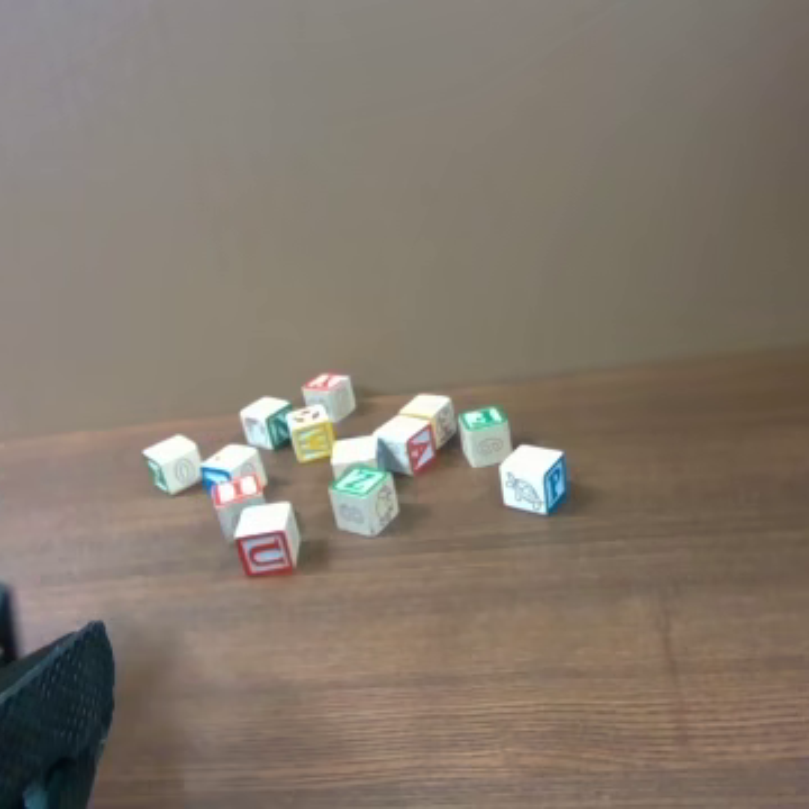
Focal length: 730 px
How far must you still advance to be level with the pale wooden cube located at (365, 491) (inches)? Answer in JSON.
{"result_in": 12.3}
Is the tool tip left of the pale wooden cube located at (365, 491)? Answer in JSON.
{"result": false}
